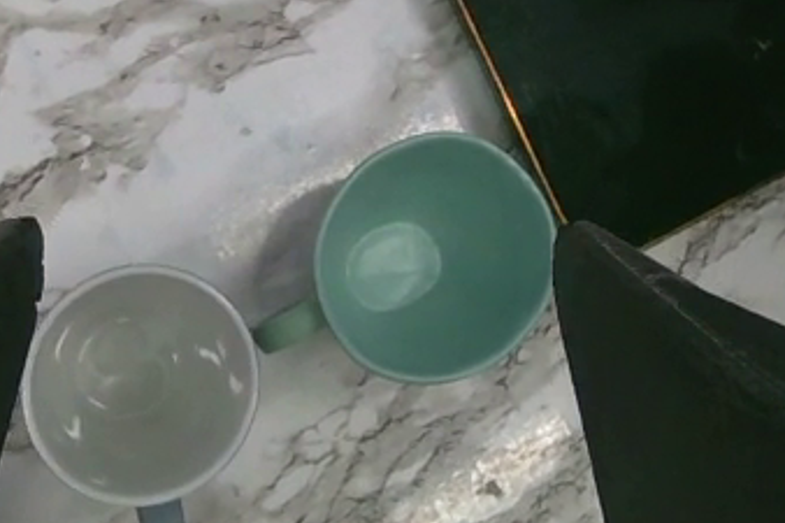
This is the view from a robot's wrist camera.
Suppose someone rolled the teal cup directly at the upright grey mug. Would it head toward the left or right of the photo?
left

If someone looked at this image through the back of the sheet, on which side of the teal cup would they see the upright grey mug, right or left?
right

